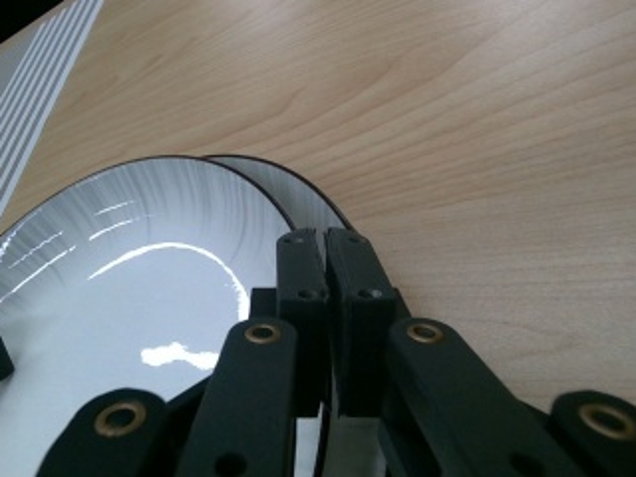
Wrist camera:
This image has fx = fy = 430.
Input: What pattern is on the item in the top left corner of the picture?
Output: Stripes
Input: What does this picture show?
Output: A black robotic gripper is positioned over two overlapping pale, dark-rimmed plates on a light wooden surface.
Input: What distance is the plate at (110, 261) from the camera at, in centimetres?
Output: It's roughly 18.2 centimetres from the lens.
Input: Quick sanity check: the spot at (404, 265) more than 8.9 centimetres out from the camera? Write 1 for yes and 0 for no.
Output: 1
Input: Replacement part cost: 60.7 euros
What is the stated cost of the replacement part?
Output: 60.7 euros
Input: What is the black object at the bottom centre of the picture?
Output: A robot gripper
